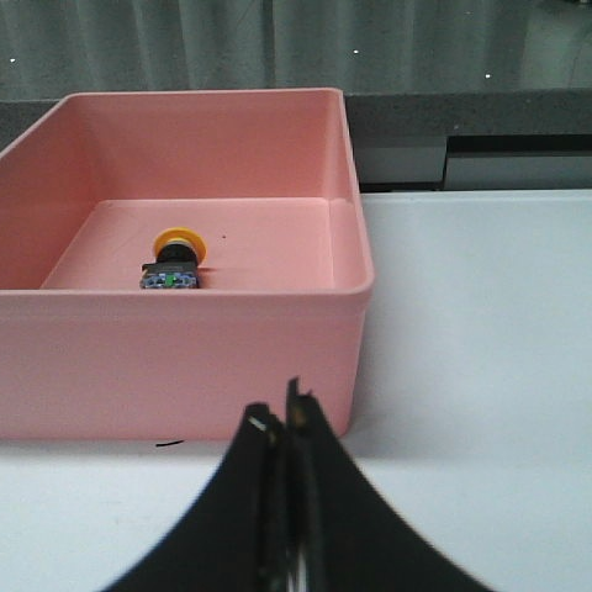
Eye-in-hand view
[request] Is the pink bin at (x=22, y=327) inside 90 millimetres of the manipulator's finger tips? (Y/N)
[reply] N
